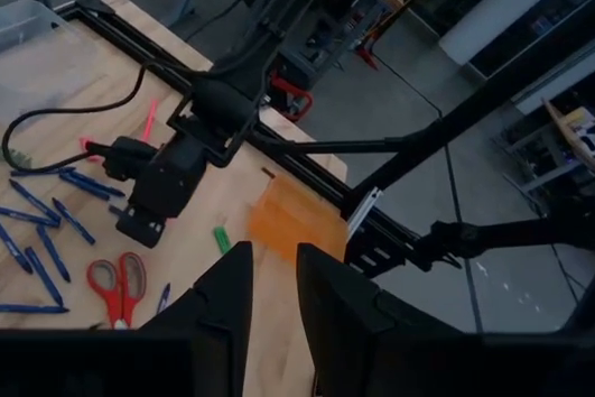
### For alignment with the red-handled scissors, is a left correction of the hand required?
Yes

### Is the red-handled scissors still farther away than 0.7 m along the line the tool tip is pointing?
No

